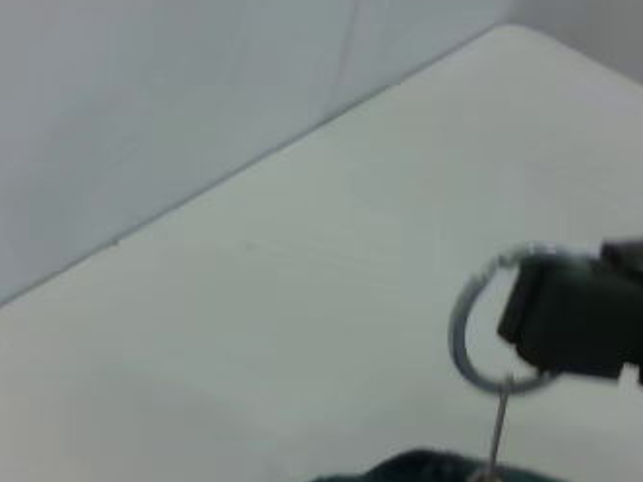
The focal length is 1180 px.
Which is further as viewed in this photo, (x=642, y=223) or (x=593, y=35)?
(x=593, y=35)

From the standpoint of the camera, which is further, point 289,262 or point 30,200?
point 289,262

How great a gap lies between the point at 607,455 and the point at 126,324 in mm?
218

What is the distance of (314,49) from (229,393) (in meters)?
0.194

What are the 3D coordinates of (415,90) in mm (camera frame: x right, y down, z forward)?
(55, -89, 709)

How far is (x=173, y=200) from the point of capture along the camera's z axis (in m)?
0.571

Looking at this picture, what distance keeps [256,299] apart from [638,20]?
0.581 meters

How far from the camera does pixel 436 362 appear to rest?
0.541 m

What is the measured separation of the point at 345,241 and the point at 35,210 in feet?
0.560

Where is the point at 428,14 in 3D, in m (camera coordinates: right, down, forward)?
(0.061, -0.129, 0.685)

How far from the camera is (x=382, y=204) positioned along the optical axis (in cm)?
62.0

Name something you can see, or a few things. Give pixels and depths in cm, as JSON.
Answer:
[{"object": "pale wall", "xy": [47, 31], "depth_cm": 42.3}]

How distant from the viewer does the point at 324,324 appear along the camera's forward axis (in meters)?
0.542

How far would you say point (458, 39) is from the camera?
745mm

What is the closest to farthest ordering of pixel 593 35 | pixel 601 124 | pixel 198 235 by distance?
1. pixel 198 235
2. pixel 601 124
3. pixel 593 35

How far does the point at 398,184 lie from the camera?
0.637 metres

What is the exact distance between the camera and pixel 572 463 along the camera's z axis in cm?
51.2

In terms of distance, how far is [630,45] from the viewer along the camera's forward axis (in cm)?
102.7
